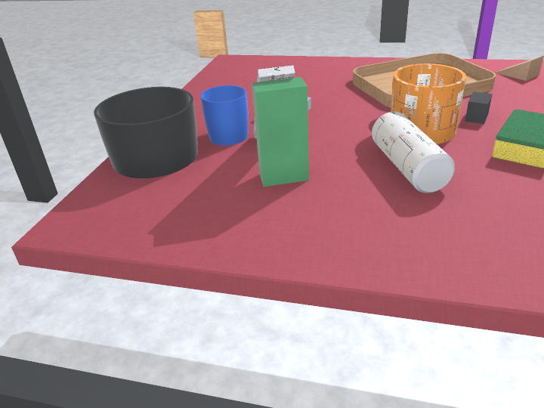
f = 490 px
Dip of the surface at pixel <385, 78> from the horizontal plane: 0°
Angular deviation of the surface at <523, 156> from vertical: 0°
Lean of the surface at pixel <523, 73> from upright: 1°
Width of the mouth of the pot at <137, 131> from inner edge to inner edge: 12.4 cm
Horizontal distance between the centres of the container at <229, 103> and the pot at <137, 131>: 11.5 cm
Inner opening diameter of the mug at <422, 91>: 8.7 cm
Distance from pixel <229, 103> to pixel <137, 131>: 14.0 cm
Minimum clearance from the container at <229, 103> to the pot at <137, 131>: 1.6 cm
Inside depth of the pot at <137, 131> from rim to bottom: 7.3 cm
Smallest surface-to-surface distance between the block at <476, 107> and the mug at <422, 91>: 2.5 cm
